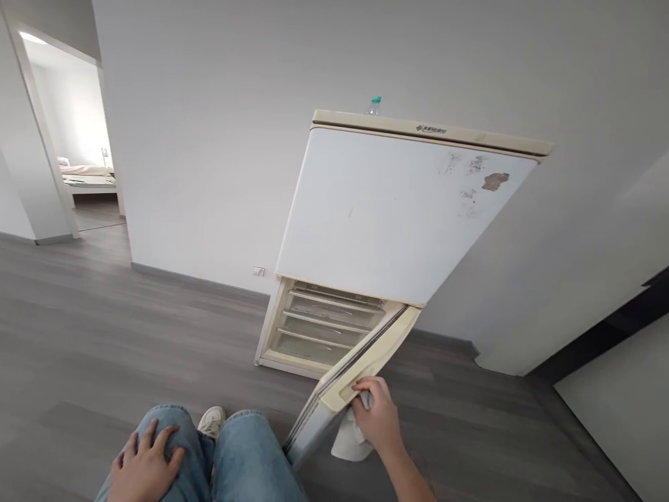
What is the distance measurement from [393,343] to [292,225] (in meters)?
0.485

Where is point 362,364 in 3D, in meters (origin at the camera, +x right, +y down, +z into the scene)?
(0.055, 0.314, 0.467)

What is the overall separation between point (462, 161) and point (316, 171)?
323 mm

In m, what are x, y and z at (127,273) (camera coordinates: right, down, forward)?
(-1.771, 0.260, 1.587)

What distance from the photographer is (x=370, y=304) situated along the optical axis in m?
0.924

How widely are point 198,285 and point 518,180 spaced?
1906 mm

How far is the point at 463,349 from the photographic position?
1.698 m

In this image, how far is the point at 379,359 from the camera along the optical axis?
0.499 m

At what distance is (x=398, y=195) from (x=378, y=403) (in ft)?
1.852

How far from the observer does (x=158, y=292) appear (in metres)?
1.501

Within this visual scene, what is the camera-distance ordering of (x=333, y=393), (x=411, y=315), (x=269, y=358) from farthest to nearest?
(x=269, y=358), (x=411, y=315), (x=333, y=393)

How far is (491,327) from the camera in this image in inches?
64.55

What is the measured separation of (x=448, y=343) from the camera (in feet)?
5.526

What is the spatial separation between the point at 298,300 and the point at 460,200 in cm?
70.1

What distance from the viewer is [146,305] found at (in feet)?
4.476

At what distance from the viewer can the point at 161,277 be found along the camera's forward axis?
1.606 m

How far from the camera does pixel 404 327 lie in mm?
636

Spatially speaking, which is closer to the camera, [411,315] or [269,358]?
[411,315]

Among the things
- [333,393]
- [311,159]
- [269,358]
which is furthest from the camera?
[269,358]

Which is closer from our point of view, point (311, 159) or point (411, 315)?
point (311, 159)

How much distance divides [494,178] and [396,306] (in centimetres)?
61.5

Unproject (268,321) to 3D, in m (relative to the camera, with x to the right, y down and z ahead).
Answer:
(-0.294, 0.416, 0.923)
